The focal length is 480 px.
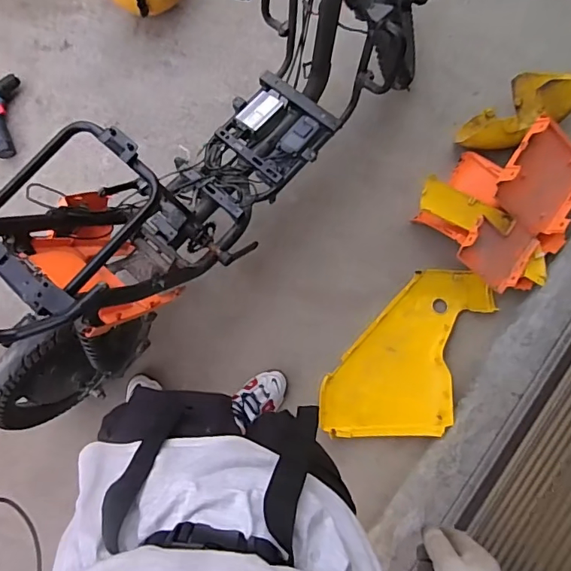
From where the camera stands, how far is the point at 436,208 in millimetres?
1264

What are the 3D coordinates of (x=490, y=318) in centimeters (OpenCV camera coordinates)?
(54.7, 8.7, 133.9)

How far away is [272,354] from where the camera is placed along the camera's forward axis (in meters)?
1.325

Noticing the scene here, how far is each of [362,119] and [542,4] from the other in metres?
0.597

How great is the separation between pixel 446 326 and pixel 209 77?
0.959m

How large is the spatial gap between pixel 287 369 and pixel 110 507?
89.7 cm

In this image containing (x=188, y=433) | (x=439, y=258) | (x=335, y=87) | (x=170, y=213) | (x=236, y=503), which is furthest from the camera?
(x=439, y=258)

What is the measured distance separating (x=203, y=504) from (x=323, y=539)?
113mm

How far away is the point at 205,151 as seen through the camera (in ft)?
3.625

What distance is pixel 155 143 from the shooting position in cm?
129.8

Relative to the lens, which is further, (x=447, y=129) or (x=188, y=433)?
(x=447, y=129)

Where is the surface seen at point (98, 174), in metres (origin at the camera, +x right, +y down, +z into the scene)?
(-0.541, -0.319, 1.338)

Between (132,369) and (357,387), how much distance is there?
0.593 m

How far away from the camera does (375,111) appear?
133.3 centimetres

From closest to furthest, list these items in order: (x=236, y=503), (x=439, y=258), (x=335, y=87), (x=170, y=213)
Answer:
(x=236, y=503) < (x=170, y=213) < (x=335, y=87) < (x=439, y=258)

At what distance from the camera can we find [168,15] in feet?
4.318

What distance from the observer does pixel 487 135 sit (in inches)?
51.09

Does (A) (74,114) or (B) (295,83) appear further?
(A) (74,114)

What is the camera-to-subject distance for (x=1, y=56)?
1307 millimetres

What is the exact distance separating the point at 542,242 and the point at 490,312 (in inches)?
9.18

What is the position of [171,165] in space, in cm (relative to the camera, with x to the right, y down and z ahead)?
(-31.5, -33.2, 129.1)

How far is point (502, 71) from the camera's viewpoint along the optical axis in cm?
135.4

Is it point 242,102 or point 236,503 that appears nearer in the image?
point 236,503
